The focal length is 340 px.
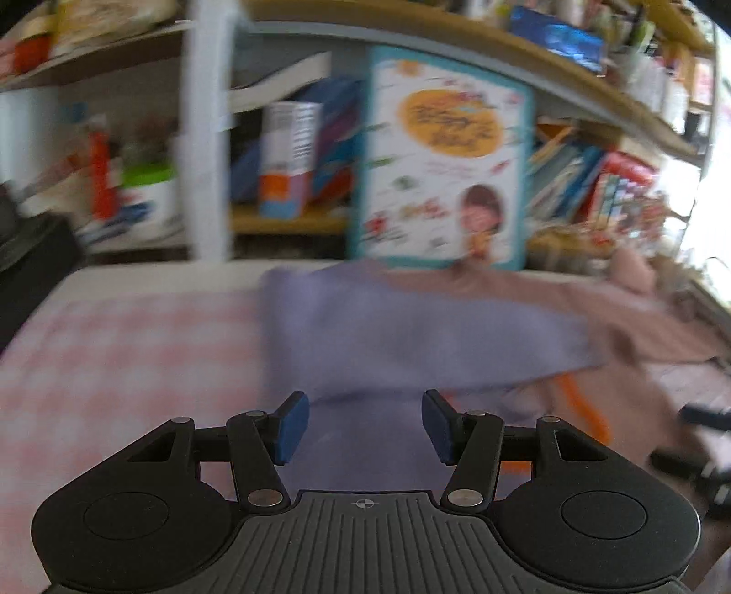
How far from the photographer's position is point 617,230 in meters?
0.556

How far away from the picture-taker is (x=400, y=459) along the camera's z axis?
17.6cm

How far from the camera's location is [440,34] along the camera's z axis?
1.129 feet

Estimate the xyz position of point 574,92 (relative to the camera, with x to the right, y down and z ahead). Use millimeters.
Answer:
(377, -403, 433)

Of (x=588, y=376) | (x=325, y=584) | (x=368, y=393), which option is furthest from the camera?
(x=588, y=376)

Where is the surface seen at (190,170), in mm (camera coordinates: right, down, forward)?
(-193, -159, 315)

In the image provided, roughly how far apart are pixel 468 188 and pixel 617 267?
1.105 ft

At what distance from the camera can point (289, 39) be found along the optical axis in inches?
17.38

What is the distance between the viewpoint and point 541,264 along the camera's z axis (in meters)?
0.496

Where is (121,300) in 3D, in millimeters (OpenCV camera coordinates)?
(-253, -15, 287)

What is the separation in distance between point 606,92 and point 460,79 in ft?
0.878

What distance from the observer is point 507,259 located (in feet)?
1.453

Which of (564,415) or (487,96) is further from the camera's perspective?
(487,96)

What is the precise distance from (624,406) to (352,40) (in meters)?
0.600

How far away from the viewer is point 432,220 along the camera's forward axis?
405 mm

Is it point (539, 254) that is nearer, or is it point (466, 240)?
point (466, 240)

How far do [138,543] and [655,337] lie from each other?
20.54 inches

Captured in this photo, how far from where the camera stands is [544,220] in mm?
519

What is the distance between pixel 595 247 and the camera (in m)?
0.499

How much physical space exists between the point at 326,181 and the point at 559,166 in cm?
39.7

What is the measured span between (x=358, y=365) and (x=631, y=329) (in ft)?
1.185

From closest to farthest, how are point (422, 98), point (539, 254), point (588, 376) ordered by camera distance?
1. point (588, 376)
2. point (422, 98)
3. point (539, 254)

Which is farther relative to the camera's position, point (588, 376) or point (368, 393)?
point (588, 376)
